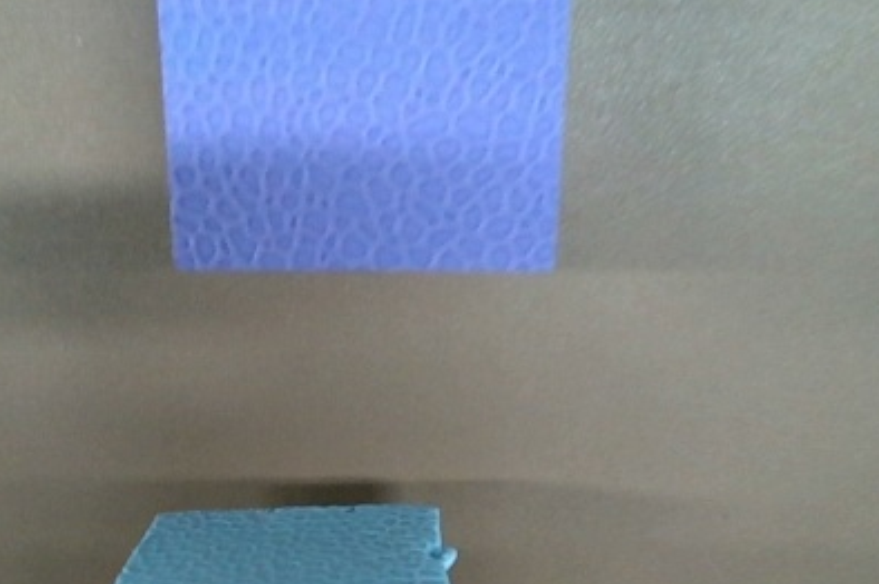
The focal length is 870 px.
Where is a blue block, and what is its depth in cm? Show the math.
Position in the image: (364, 41)
Opposite edges: (163, 79), (565, 79)
Span in pixels = 565 − 163 = 402 px
Physical span ≈ 5.8 cm
Distance from the camera = focal length × physical span / span in pixels = 870 × 5.8 / 402 = 12.6 cm
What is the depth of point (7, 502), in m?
0.217
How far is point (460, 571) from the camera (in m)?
0.213
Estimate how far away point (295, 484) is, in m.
0.209
